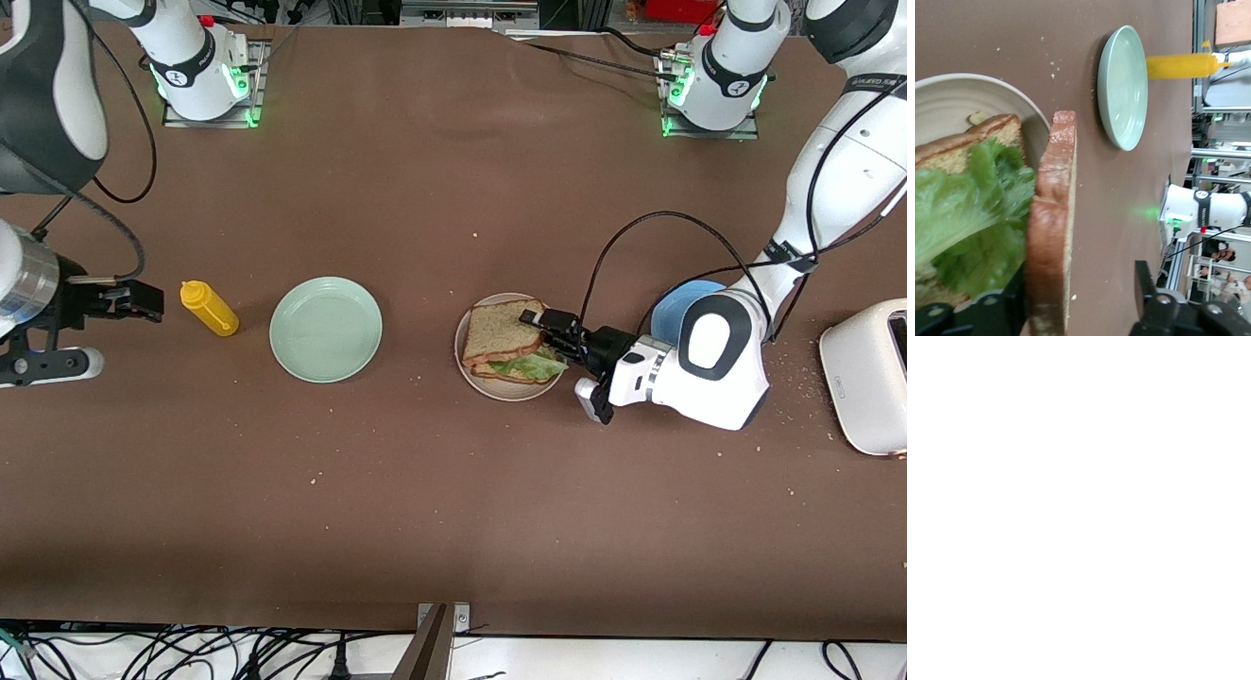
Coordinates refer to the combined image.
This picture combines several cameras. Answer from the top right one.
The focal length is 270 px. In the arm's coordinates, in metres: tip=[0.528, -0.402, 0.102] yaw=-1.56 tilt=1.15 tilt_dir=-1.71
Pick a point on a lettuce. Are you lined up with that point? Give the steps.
Lettuce: pixel (960, 224)
Spot straight below the gripper: (1015, 254)
Error right in the picture ≈ -0.031 m
Error up in the picture ≈ 0.033 m
Picture right, in the arm's axes = (cos(yaw), sin(yaw)) = (cos(-1.56), sin(-1.56)) = (0.011, -1.000)
Picture up, in the arm's axes = (-sin(yaw), cos(yaw)) = (1.000, 0.011)
Move = error right × picture right + error up × picture up = -0.031 × (0.011, -1.000) + 0.033 × (1.000, 0.011) = (0.033, 0.031) m
Goal = tip + move = (0.528, -0.402) + (0.033, 0.031) = (0.561, -0.371) m
Distance to move = √(0.033² + 0.031²) = 0.045 m
Lined up (within 0.02 m)? 0.045 ≥ 0.02, so no
